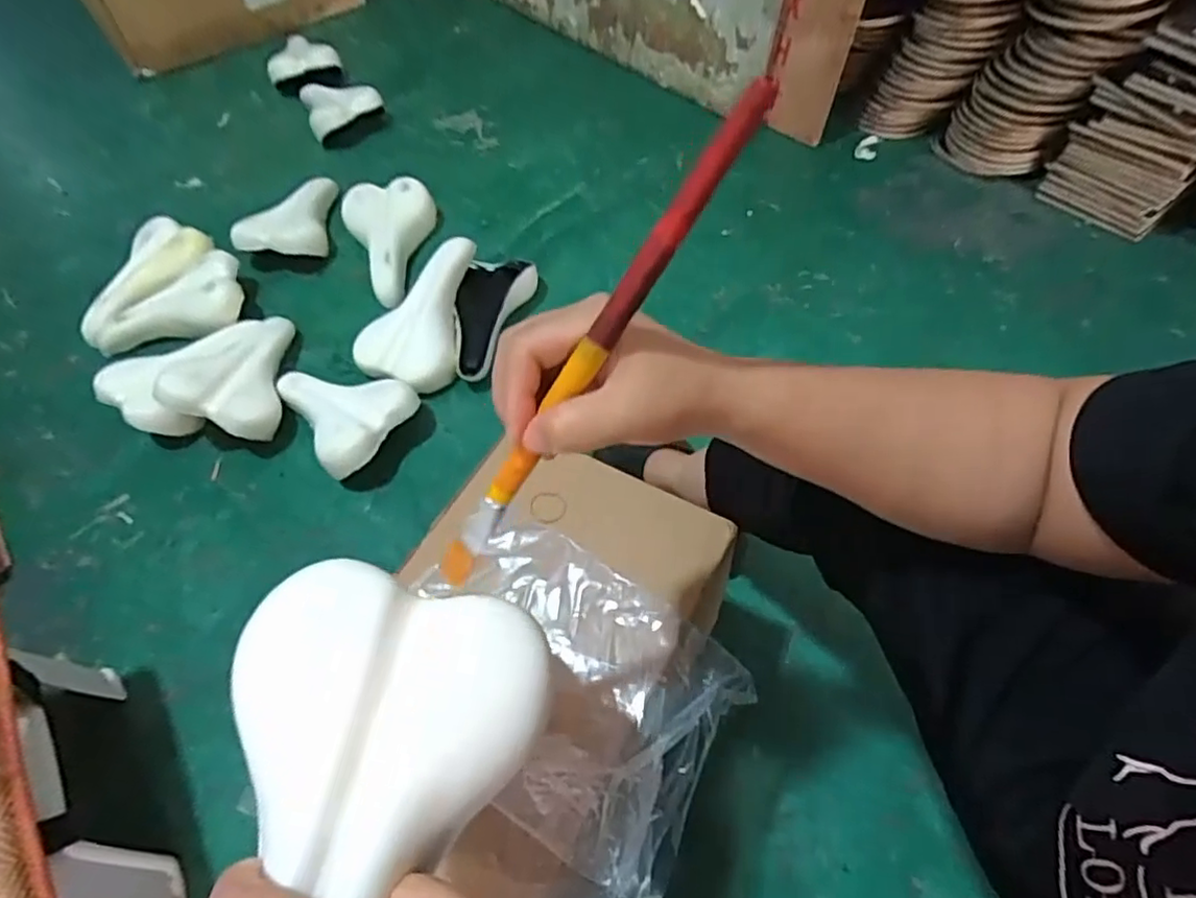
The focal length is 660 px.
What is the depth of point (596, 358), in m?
0.294
